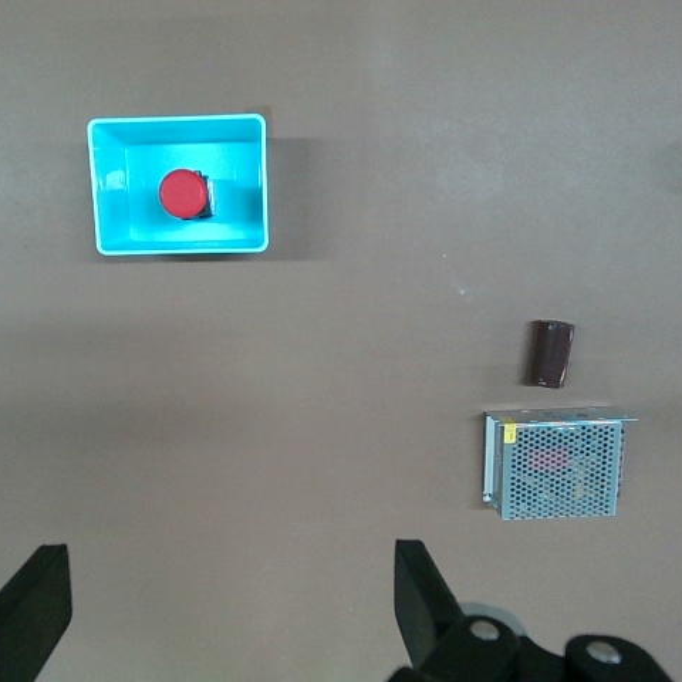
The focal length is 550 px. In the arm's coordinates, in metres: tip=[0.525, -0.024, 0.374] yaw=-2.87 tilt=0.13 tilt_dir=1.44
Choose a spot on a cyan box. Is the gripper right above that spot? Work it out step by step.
Cyan box: pixel (110, 198)
Going straight down, the gripper lands at: (279, 328)
Error right in the picture ≈ -0.143 m
Error up in the picture ≈ 0.125 m
Picture right, in the arm's axes = (cos(yaw), sin(yaw)) = (cos(-2.87), sin(-2.87)) = (-0.963, -0.268)
Picture up, in the arm's axes = (-sin(yaw), cos(yaw)) = (0.268, -0.963)
Move = error right × picture right + error up × picture up = -0.143 × (-0.963, -0.268) + 0.125 × (0.268, -0.963) = (0.171, -0.082) m
Goal = tip + move = (0.525, -0.024) + (0.171, -0.082) = (0.696, -0.106) m
Distance to move = √(0.171² + (-0.082)²) = 0.190 m
Lined up (within 0.02 m)? 0.190 ≥ 0.02, so no
